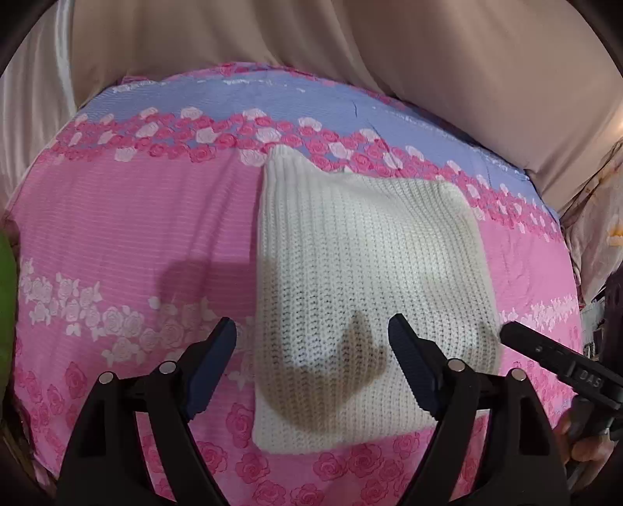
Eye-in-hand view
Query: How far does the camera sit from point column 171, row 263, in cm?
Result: 20.9 centimeters.
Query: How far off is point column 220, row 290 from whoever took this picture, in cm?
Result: 21.0 centimeters.
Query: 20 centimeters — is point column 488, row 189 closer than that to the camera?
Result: No.
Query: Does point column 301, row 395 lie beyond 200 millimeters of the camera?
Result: No.
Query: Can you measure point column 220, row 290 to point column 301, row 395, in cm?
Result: 12.3 centimeters.
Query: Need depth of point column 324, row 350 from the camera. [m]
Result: 0.140 meters.
